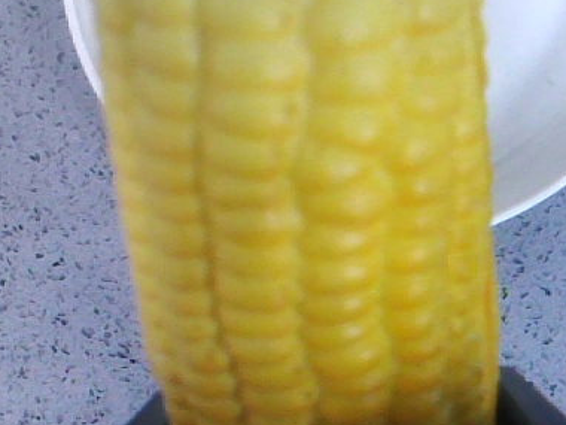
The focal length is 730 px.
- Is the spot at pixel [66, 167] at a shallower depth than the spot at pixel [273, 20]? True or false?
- False
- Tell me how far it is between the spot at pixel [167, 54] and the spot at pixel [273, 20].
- 11 mm
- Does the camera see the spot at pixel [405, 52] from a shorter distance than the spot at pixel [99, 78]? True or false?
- True
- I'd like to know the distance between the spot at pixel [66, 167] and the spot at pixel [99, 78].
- 45 mm
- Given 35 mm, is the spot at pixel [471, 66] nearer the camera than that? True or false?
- False
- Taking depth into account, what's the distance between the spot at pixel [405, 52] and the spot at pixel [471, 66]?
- 11 mm
